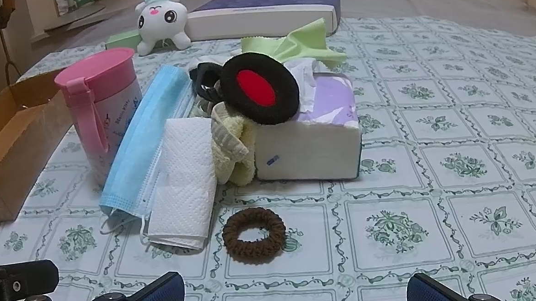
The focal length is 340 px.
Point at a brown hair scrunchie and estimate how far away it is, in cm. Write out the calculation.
Position in the image: (249, 252)
Endpoints: (222, 235), (285, 235)
Apparent span = 285 - 222 = 63 px
Real span ~ 5.1 cm
Depth = focal length * real span / apparent span = 340 * 5.1 / 63 = 27.5 cm
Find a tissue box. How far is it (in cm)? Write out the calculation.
Position in the image: (318, 144)
Endpoints: (259, 127), (358, 126)
Apparent span = sqrt((358 - 259)**2 + (127 - 126)**2) = 99 px
Real span ~ 8.7 cm
Depth = focal length * real span / apparent span = 340 * 8.7 / 99 = 29.9 cm
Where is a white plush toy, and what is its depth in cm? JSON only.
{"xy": [162, 18], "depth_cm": 63.2}
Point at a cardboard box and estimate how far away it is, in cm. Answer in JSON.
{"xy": [17, 125], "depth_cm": 48.4}
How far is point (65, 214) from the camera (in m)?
0.317
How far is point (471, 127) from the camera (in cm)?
40.1
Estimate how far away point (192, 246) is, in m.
0.272
